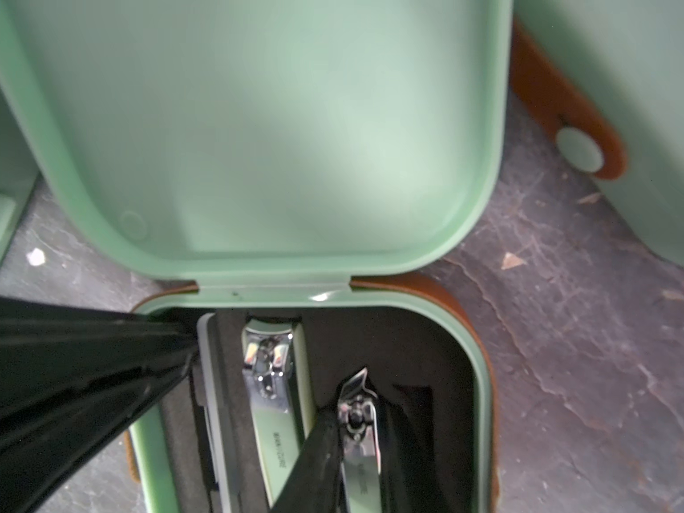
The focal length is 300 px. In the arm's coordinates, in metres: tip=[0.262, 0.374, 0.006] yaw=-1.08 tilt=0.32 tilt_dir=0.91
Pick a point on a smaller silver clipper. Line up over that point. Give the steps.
Smaller silver clipper: at (361, 444)
Going straight down, the gripper lands at: (366, 431)
Gap right in the image ~ -0.002 m
Gap up in the image ~ 0.001 m
Image right, in the arm's axes = (cos(yaw), sin(yaw)) = (cos(-1.08), sin(-1.08)) = (0.471, -0.882)
Image up, in the arm's axes = (-sin(yaw), cos(yaw)) = (0.882, 0.471)
Move = gap right * image right + gap up * image up = -0.002 * (0.471, -0.882) + 0.001 * (0.882, 0.471) = (0.000, 0.002) m
Goal = tip + move = (0.262, 0.374) + (0.000, 0.002) = (0.262, 0.376) m
Length of the move = sqrt(0.000**2 + 0.002**2) = 0.002 m
Already lined up (within 0.02 m)? 0.002 < 0.02, so yes
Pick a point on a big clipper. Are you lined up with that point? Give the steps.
Big clipper: at (274, 407)
Going straight down, the gripper lands at: (366, 431)
Gap right in the image ~ -0.027 m
Gap up in the image ~ 0.012 m
Image right, in the arm's axes = (cos(yaw), sin(yaw)) = (cos(-1.08), sin(-1.08)) = (0.471, -0.882)
Image up, in the arm's axes = (-sin(yaw), cos(yaw)) = (0.882, 0.471)
Move = gap right * image right + gap up * image up = -0.027 * (0.471, -0.882) + 0.012 * (0.882, 0.471) = (-0.002, 0.029) m
Goal = tip + move = (0.262, 0.374) + (-0.002, 0.029) = (0.260, 0.403) m
Length of the move = sqrt((-0.002)**2 + 0.029**2) = 0.029 m
Lined up (within 0.02 m)? 0.029 >= 0.02, so no
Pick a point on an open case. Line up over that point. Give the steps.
Open case: at (267, 139)
Going straight down, the gripper lands at: (366, 431)
Gap right in the image ~ -0.022 m
Gap up in the image ~ 0.080 m
Image right, in the arm's axes = (cos(yaw), sin(yaw)) = (cos(-1.08), sin(-1.08)) = (0.471, -0.882)
Image up, in the arm's axes = (-sin(yaw), cos(yaw)) = (0.882, 0.471)
Move = gap right * image right + gap up * image up = -0.022 * (0.471, -0.882) + 0.080 * (0.882, 0.471) = (0.060, 0.057) m
Goal = tip + move = (0.262, 0.374) + (0.060, 0.057) = (0.322, 0.431) m
Length of the move = sqrt(0.060**2 + 0.057**2) = 0.083 m
Already lined up (within 0.02 m)? 0.083 >= 0.02, so no
